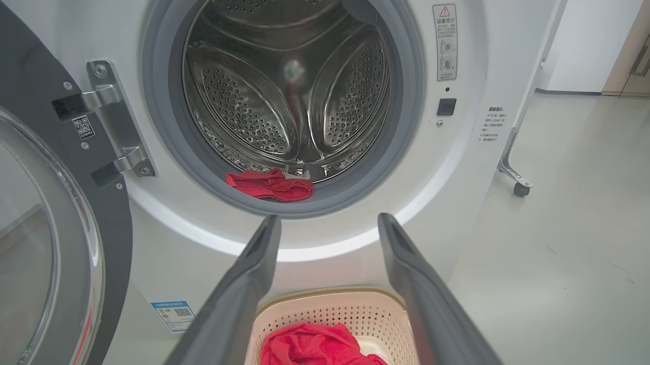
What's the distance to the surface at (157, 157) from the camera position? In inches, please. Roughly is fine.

12 in.

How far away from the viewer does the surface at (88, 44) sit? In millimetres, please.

227 mm.

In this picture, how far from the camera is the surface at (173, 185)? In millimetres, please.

327 mm.

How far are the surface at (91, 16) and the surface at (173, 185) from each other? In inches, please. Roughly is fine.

8 in.

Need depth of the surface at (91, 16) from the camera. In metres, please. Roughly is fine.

0.22 m.

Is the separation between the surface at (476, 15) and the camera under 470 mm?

Yes.

